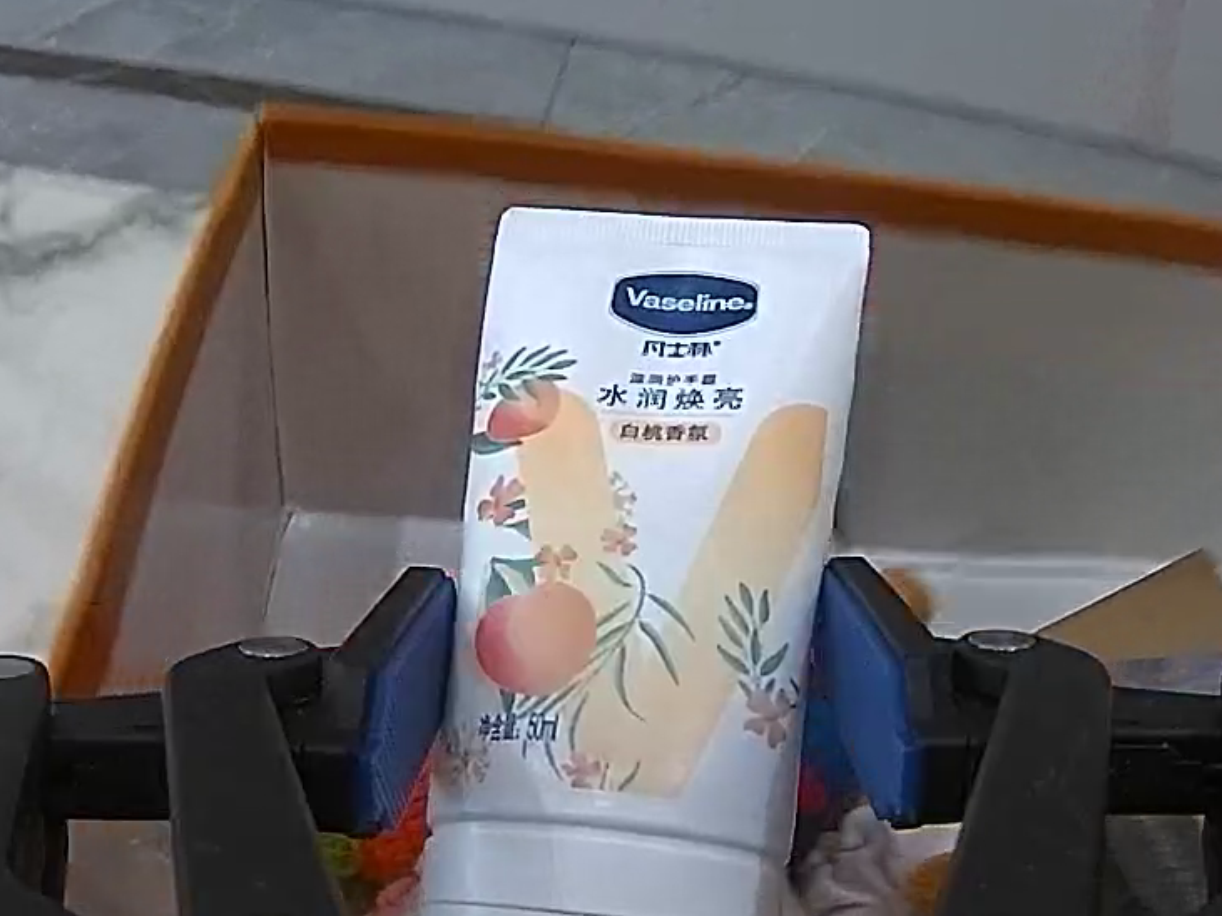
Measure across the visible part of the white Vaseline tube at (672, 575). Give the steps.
True size ≈ 4.1 cm
Endpoints: (459, 554), (819, 591)
Size in pixels = √((819 - 459)² + (591 - 554)²) = 362 px
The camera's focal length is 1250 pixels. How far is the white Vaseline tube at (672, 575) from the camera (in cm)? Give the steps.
Depth = focal length × true size / size in pixels = 1250 × 4.1 / 362 = 14.2 cm
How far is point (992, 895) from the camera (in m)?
0.067
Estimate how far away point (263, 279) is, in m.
0.245
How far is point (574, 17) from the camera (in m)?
1.346
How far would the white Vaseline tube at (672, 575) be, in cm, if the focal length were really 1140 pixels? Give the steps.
Depth = focal length × true size / size in pixels = 1140 × 4.1 / 362 = 12.9 cm
